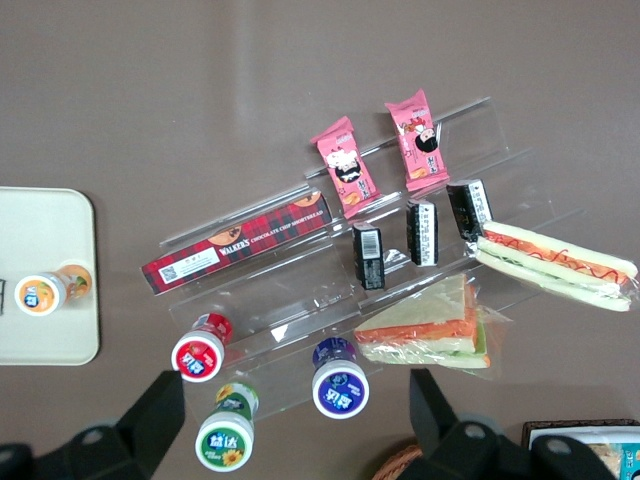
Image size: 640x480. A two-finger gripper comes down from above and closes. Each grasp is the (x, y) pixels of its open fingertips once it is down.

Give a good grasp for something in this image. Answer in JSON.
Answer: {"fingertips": [[39, 264], [65, 313]]}

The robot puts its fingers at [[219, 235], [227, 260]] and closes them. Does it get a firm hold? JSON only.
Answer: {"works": false, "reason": "too_narrow"}

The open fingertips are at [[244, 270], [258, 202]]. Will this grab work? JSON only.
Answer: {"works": true}

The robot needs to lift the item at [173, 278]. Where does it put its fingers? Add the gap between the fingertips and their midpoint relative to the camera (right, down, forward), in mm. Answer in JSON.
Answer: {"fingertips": [[229, 217], [250, 263]], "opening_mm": 65, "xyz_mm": [-107, 0, 494]}

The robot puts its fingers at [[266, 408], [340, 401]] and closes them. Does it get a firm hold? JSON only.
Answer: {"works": false, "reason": "finger_hits_object"}

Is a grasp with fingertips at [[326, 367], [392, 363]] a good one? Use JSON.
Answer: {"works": false, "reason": "finger_hits_object"}

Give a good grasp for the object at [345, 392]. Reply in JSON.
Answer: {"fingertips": [[302, 385], [373, 371]]}

